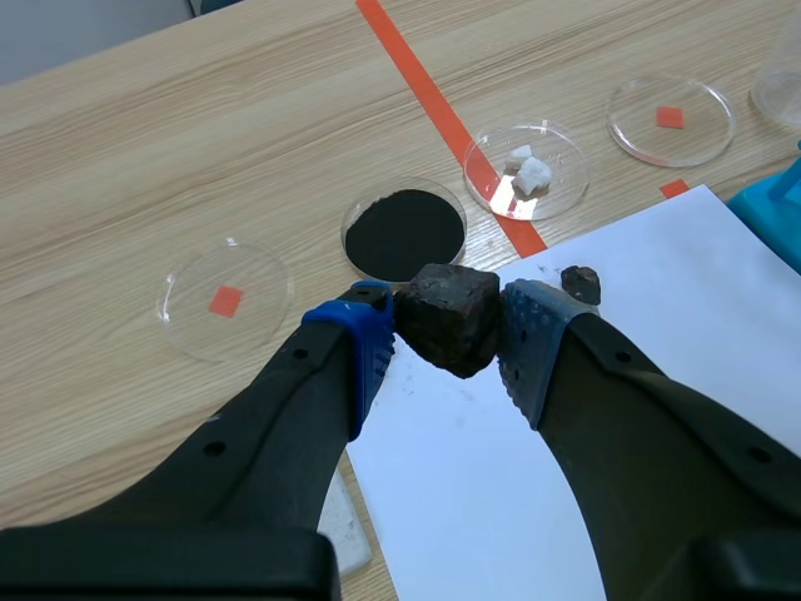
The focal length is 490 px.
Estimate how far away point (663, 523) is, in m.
0.08
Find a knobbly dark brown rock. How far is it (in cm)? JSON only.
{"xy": [448, 307], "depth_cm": 14.0}
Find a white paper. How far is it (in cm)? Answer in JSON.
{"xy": [471, 503], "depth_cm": 27.0}
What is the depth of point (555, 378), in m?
0.12
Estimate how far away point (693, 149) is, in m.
0.36
